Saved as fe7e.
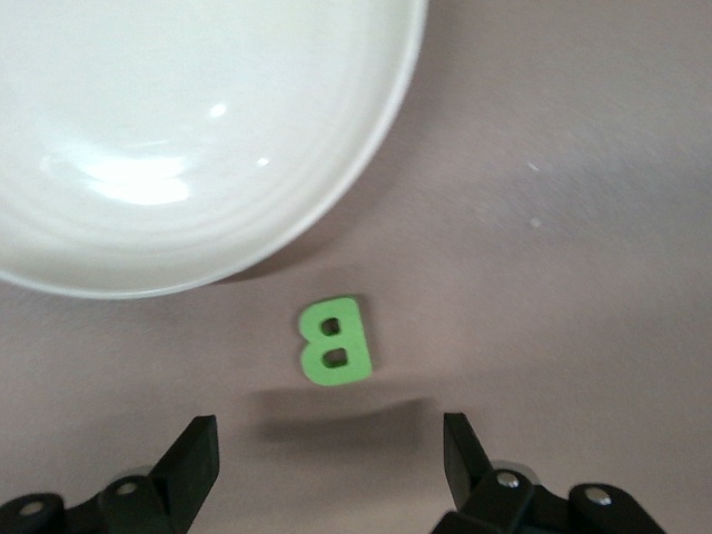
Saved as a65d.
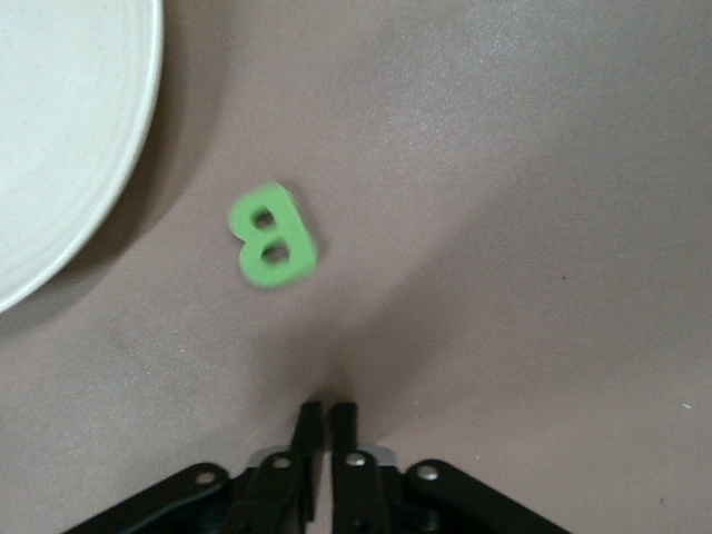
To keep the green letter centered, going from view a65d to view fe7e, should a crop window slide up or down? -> down
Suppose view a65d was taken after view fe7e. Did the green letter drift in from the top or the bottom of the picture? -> the bottom
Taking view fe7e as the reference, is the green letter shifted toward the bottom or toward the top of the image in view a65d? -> toward the top
